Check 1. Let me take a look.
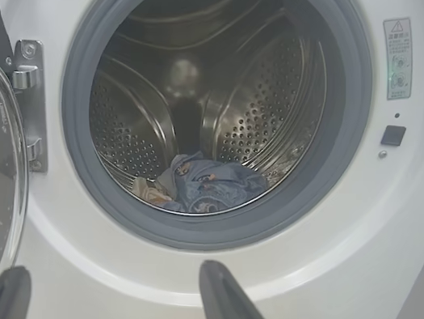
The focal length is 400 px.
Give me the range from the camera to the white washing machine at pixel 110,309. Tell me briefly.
Approximately 477mm.
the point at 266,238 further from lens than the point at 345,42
Yes.
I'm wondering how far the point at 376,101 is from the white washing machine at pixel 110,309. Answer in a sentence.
It comes to 388mm.
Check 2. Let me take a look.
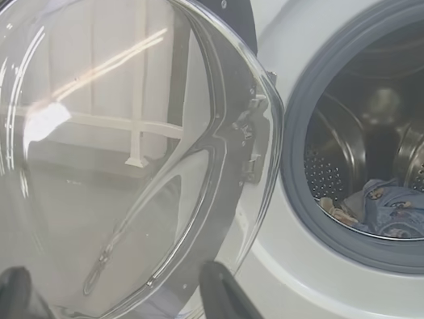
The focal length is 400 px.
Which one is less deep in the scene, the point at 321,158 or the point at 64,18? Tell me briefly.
the point at 64,18
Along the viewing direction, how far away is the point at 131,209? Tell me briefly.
Around 305mm.
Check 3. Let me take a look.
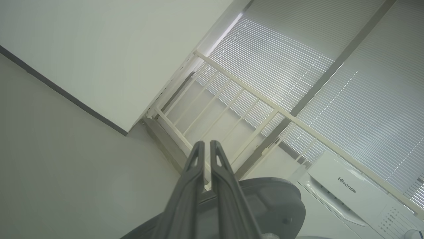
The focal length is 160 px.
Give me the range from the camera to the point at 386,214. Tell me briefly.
About 362mm.
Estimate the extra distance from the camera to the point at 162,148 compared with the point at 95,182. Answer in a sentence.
The point at 162,148 sits 624mm further back.
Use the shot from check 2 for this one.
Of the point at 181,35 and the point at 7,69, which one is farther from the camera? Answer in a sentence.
The point at 181,35 is the more distant one.
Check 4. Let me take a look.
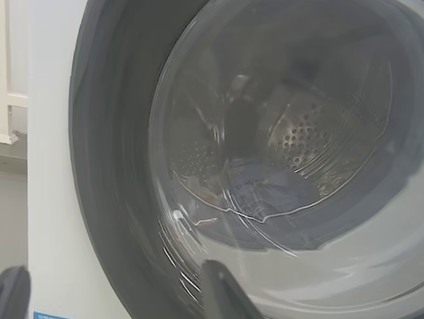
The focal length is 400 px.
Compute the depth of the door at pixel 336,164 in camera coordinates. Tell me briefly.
Maybe 494mm.
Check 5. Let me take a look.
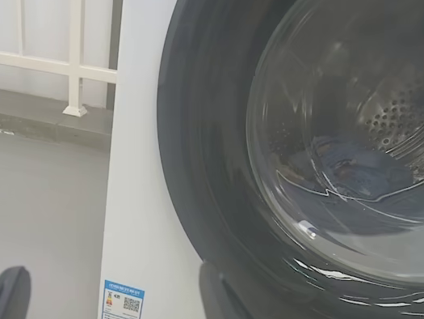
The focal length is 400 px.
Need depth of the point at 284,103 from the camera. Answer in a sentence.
The depth is 465mm.
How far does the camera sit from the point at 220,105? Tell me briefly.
449mm, roughly.
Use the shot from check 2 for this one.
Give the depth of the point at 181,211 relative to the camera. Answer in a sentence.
That's 393mm.
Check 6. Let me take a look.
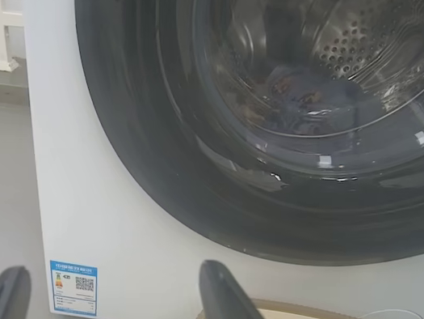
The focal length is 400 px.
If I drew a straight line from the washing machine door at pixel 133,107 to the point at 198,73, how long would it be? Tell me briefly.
Best guess: 67mm.
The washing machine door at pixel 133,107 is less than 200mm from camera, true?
No.
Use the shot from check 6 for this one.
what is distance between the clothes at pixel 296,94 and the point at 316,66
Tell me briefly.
Close to 29mm.
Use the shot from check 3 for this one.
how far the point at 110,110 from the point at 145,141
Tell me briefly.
approx 426mm
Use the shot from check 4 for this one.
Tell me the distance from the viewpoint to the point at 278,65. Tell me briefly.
448mm.
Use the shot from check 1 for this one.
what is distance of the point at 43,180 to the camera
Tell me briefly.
Somewhere near 421mm.
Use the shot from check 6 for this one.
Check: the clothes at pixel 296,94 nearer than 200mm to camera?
No.
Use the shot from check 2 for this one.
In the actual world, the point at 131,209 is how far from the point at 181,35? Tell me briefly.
Roughly 139mm.
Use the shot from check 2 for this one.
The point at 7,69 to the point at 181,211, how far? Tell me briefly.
Roughly 229mm.
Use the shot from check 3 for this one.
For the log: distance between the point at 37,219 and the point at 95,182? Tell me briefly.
Straight line: 302mm.
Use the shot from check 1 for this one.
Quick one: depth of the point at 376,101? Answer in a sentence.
I'd estimate 457mm.
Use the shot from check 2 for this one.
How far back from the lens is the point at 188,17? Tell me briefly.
About 310mm.
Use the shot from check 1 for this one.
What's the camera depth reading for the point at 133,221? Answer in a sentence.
I'd say 462mm.
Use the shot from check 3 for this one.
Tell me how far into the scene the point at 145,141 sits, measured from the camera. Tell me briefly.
1544mm.
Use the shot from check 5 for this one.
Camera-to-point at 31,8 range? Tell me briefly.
Somewhere near 1064mm.
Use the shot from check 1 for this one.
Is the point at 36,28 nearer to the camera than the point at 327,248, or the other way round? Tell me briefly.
Looks like the point at 36,28.
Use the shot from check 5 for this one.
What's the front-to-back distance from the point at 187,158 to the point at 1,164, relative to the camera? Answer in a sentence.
My estimate is 591mm.
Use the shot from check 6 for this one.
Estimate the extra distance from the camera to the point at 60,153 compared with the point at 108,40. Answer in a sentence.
Depth difference is 73mm.
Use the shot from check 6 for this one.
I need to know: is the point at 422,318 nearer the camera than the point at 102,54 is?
No.
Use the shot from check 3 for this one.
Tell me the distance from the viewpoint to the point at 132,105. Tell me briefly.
Estimated at 1310mm.
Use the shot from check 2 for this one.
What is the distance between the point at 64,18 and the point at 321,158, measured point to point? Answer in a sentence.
I get 647mm.
